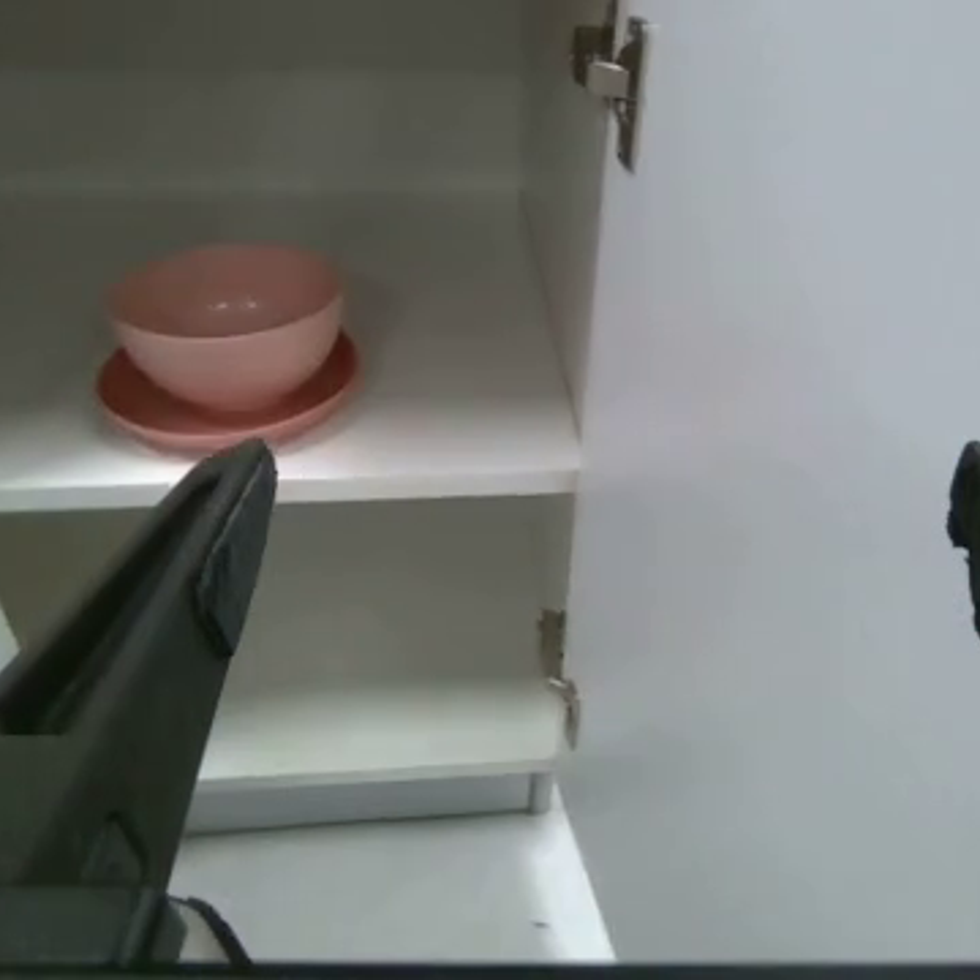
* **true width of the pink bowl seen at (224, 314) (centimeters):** 12.3
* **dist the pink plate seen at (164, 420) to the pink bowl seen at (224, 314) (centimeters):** 10.2
